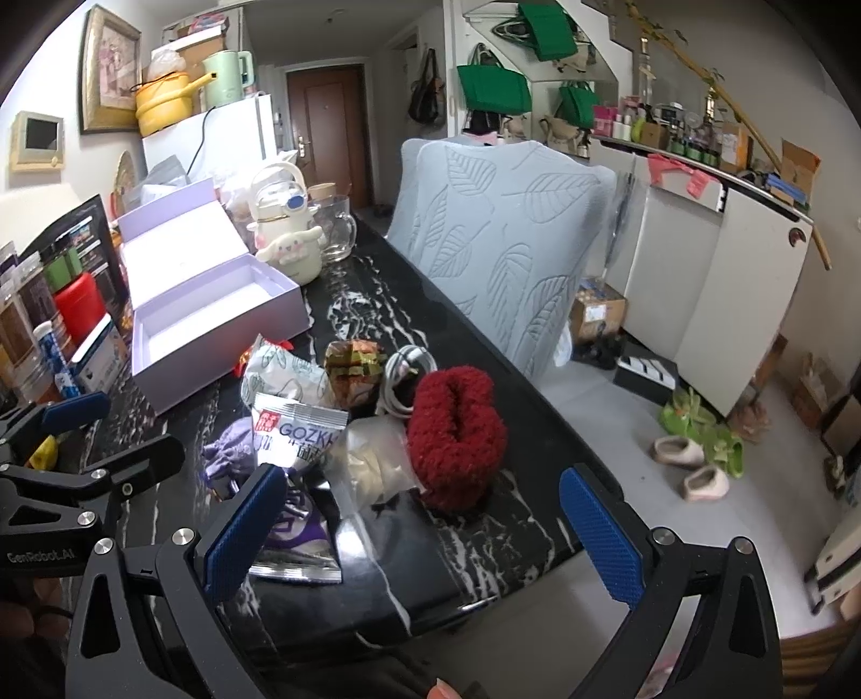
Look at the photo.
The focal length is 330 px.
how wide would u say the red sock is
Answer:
6.5 cm
